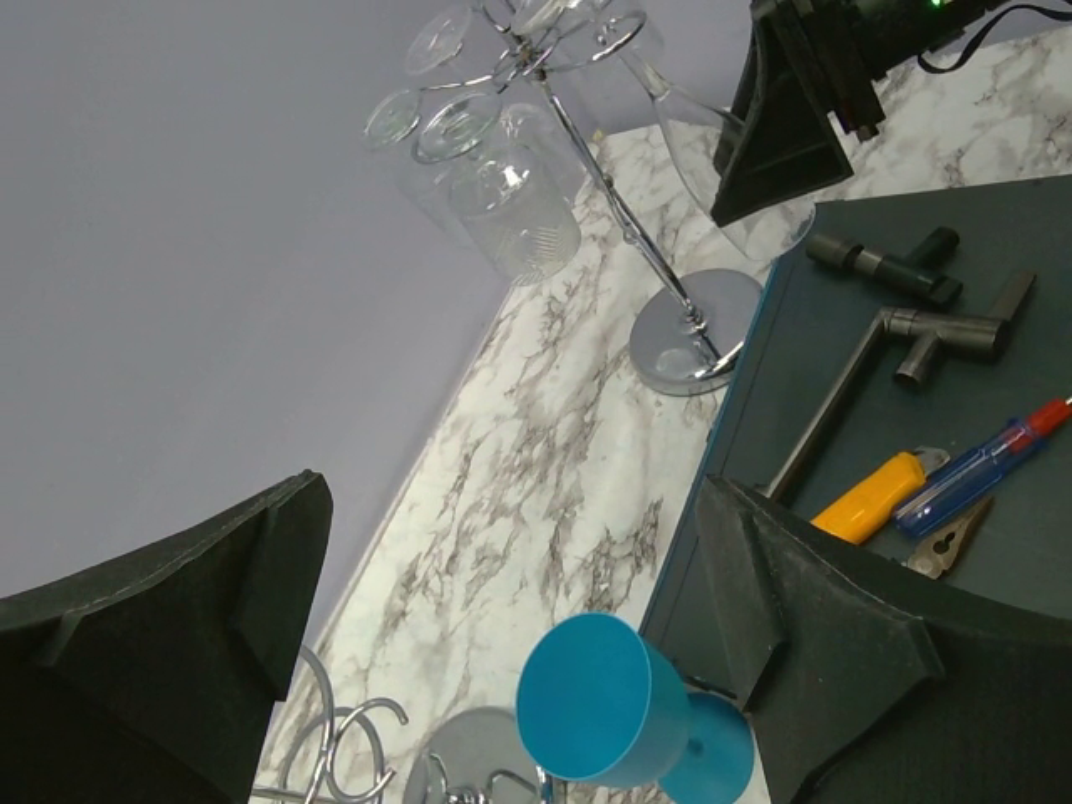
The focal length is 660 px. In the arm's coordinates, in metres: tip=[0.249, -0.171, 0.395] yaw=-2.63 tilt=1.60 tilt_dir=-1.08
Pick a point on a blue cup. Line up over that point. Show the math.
Blue cup: at (608, 716)
Where the gripper would land: (869, 798)
Offset right in the picture: about -0.120 m
Offset up in the picture: about 0.042 m
Picture right, in the arm's axes = (cos(yaw), sin(yaw)) = (cos(-2.63), sin(-2.63)) = (-0.872, -0.490)
Picture up, in the arm's axes = (-sin(yaw), cos(yaw)) = (0.490, -0.872)
Move = offset right * picture right + offset up * picture up = -0.120 * (-0.872, -0.490) + 0.042 * (0.490, -0.872) = (0.125, 0.022) m
New position = tip + move = (0.249, -0.171) + (0.125, 0.022) = (0.374, -0.149) m
Length of the move = sqrt(0.125^2 + 0.022^2) = 0.127 m
Lined up before the move (within 0.02 m)? 0.127 >= 0.02, so no
